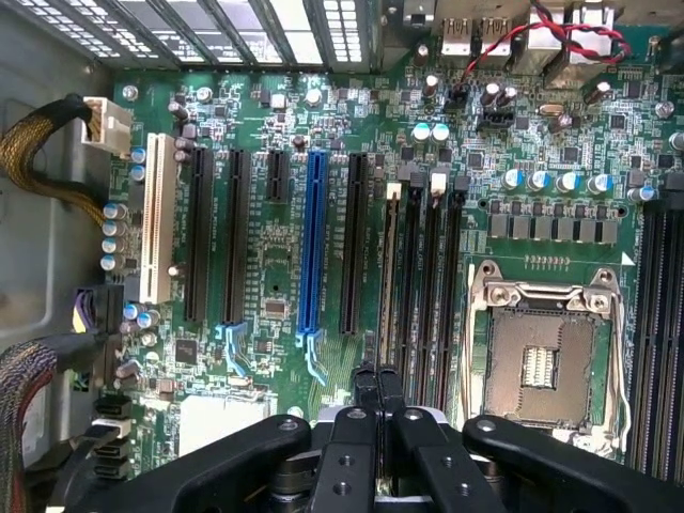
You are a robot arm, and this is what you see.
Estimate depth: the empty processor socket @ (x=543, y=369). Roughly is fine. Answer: 21 centimetres
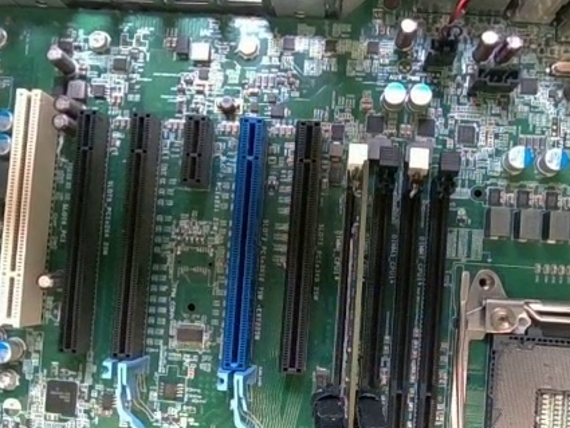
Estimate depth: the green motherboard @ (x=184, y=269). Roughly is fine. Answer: 20 centimetres
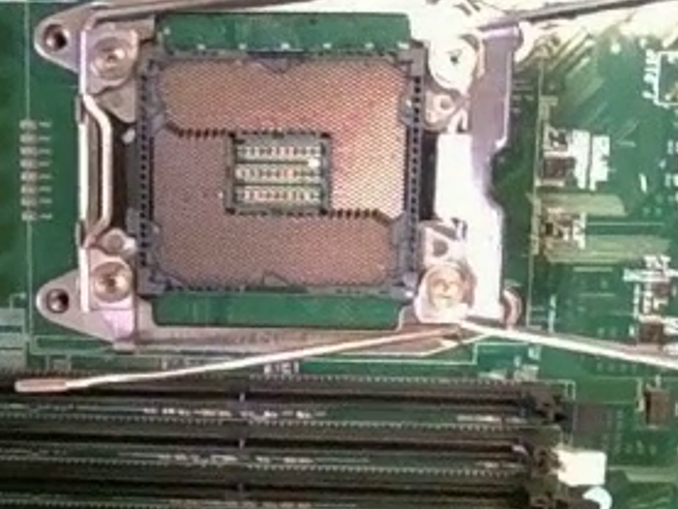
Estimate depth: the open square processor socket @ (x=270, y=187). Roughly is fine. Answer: 20 centimetres
